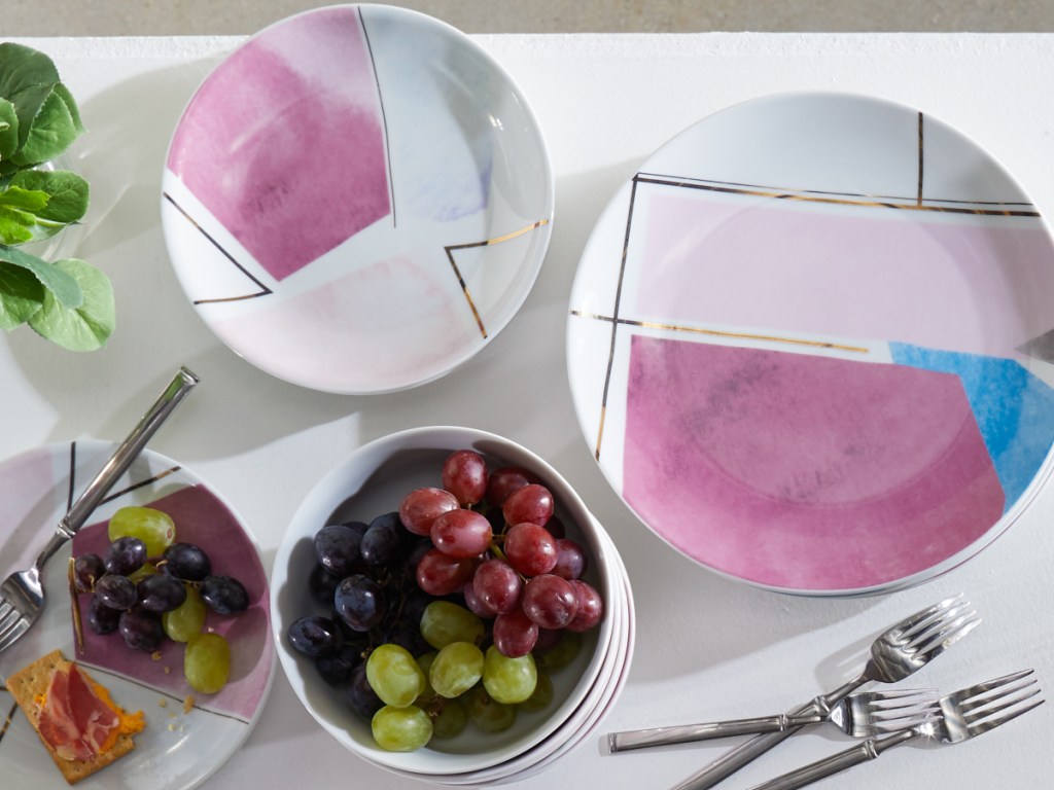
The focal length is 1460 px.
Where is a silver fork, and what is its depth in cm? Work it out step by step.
Pixel: (841, 714)
Edges: (607, 743), (933, 705)
Apparent span = sqrt((933 - 607)^2 + (743 - 705)^2) = 328 px
Actual span: about 16.1 cm
Distance from the camera = focal length * actual span / apparent span = 1460 * 16.1 / 328 = 71.7 cm
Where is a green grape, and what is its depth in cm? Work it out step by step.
Pixel: (394, 675)
Edges: (378, 647), (411, 704)
Apparent span = sqrt((411 - 378)^2 + (704 - 647)^2) = 66 px
Actual span: about 3.0 cm
Distance from the camera = focal length * actual span / apparent span = 1460 * 3.0 / 66 = 66.4 cm
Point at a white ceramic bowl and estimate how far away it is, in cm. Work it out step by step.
Pixel: (385, 493)
Edges: (344, 462), (539, 743)
Apparent span = sqrt((539 - 344)^2 + (743 - 462)^2) = 342 px
Actual span: about 16.1 cm
Distance from the camera = focal length * actual span / apparent span = 1460 * 16.1 / 342 = 68.7 cm
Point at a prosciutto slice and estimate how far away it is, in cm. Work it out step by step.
Pixel: (75, 716)
Edges: (62, 671), (86, 758)
Apparent span = sqrt((86 - 62)^2 + (758 - 671)^2) = 90 px
Actual span: about 4.5 cm
Distance from the camera = focal length * actual span / apparent span = 1460 * 4.5 / 90 = 73.0 cm
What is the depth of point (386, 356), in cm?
73.6
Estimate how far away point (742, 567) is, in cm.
69.6
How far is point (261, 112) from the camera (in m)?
0.754
